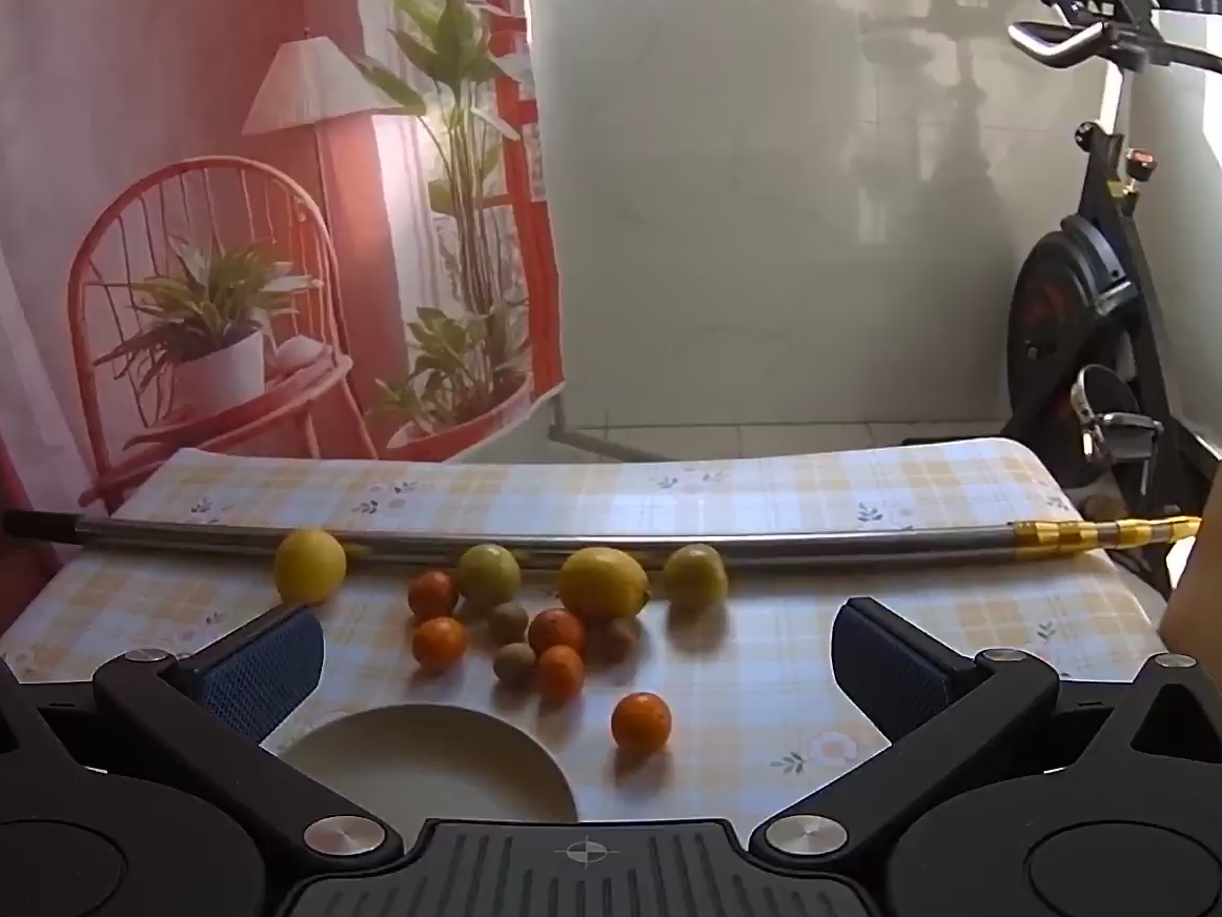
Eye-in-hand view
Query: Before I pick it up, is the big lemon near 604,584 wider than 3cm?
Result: yes
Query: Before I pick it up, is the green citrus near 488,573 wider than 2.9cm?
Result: yes
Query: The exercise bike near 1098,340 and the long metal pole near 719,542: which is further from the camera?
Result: the exercise bike
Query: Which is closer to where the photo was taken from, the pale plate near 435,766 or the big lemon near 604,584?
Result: the pale plate
